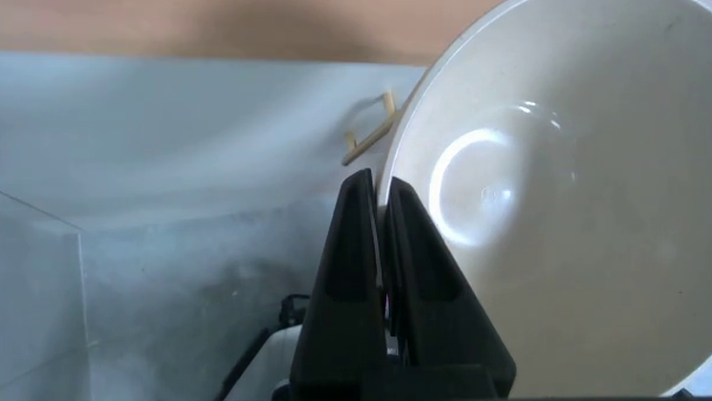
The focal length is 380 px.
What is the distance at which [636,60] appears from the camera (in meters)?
0.145

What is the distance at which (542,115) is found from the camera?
6.57 inches

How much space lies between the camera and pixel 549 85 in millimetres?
158

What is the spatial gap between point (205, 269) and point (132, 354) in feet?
0.729

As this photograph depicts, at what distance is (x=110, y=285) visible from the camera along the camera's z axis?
0.770 metres

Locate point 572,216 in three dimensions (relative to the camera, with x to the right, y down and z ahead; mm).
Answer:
(99, 7, 175)

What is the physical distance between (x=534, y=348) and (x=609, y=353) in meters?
0.031

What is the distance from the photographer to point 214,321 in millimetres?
848

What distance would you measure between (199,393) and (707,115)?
94.7 cm

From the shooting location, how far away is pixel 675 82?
14.4 cm

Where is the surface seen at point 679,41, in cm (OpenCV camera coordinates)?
(11.3, -5.5, 13.4)

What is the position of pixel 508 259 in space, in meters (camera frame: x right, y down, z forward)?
(0.071, 0.027, 0.177)

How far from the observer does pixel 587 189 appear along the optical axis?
0.568ft

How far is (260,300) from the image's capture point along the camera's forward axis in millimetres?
894

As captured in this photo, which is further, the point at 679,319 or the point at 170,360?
the point at 170,360

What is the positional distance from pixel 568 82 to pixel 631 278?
89 mm

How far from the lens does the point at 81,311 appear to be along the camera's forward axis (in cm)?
73.0

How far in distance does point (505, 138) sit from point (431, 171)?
0.037 metres

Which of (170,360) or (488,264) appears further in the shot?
(170,360)

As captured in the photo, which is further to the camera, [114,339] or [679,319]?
[114,339]

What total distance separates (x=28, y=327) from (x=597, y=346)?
0.678 meters
